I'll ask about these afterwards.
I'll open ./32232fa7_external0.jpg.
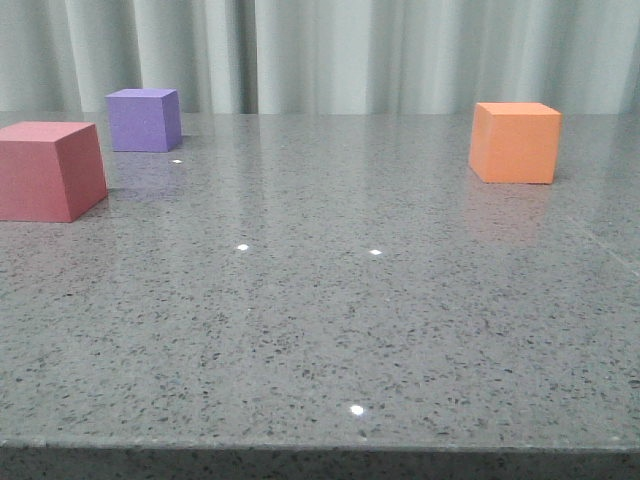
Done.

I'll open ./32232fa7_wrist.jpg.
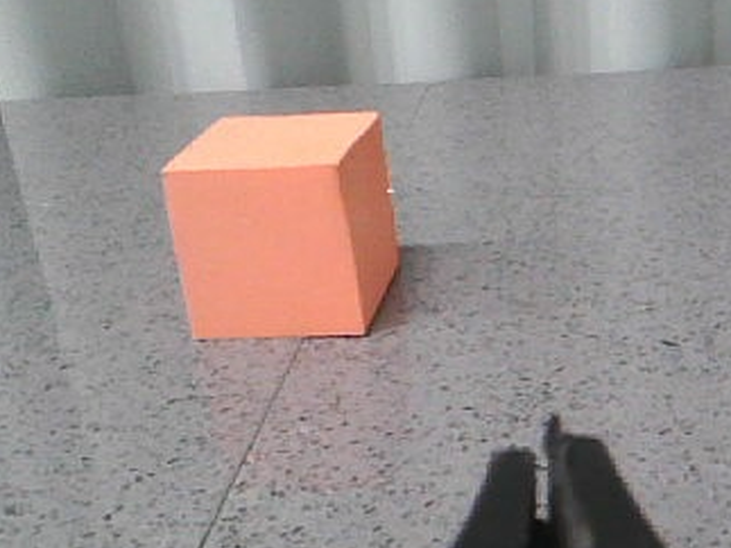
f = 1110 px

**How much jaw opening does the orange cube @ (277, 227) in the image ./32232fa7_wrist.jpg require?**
I'd put it at 8.1 cm.

